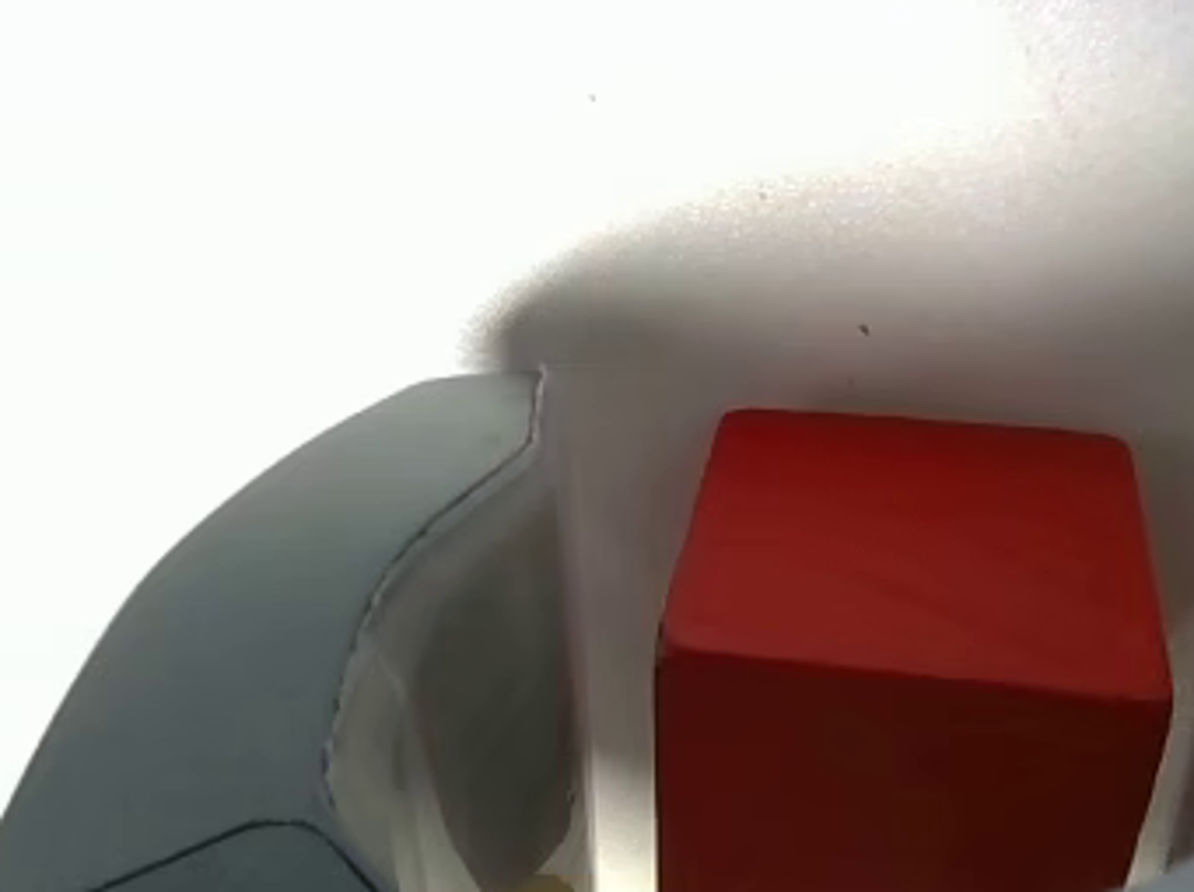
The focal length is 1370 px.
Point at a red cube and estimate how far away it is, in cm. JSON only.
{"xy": [912, 641], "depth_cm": 10.9}
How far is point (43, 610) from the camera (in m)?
0.19
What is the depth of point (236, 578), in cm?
9.4
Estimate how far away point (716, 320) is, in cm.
13.8
